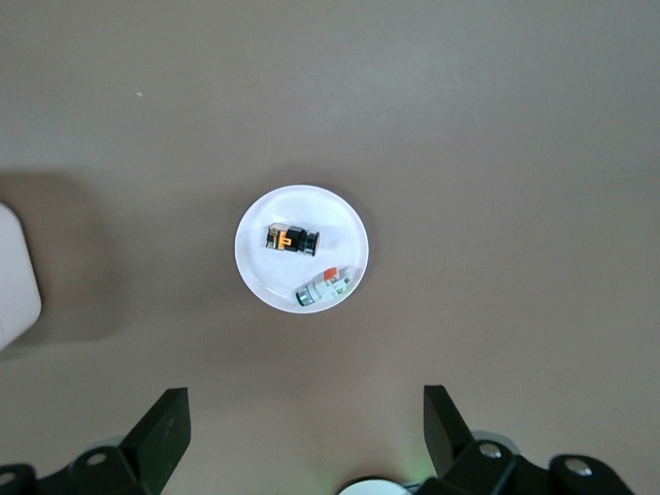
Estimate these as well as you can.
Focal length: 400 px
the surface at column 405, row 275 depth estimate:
58.3 cm
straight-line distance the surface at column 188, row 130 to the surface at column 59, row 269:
28.1 cm
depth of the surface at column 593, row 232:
56.6 cm
